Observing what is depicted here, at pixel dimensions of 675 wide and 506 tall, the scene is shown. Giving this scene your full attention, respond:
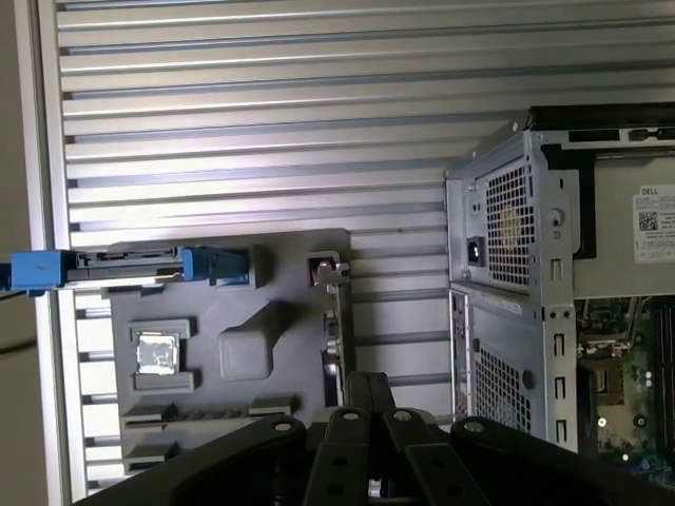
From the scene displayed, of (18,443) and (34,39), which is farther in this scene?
(18,443)

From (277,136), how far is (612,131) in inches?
10.20

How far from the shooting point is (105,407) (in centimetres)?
38.0

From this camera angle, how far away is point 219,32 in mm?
374

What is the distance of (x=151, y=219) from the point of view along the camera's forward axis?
14.87 inches

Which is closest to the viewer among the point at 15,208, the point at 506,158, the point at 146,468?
the point at 506,158

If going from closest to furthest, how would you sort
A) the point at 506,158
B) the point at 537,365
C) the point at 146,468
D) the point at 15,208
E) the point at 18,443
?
the point at 537,365 → the point at 506,158 → the point at 146,468 → the point at 15,208 → the point at 18,443

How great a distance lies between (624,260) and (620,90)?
239 mm

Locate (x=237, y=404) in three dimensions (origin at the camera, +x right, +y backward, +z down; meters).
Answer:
(-0.090, -0.374, 0.132)

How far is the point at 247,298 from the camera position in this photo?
37.1 cm

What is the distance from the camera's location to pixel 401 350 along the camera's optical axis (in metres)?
0.381

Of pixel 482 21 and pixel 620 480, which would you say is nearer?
pixel 620 480

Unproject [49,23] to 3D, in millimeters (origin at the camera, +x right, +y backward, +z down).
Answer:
(-262, -374, -212)

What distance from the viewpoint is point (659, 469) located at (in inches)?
14.67

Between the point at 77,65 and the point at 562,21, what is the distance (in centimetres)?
44.2

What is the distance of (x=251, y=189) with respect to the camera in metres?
0.377

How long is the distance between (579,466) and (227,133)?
0.362m

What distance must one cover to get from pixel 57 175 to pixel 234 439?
1.249 feet

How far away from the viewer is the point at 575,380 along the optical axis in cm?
21.0

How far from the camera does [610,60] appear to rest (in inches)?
14.76

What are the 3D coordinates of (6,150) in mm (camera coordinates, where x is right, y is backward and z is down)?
(-319, -396, -103)

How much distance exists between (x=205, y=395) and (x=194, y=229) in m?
0.151

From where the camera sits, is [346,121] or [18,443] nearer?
[346,121]
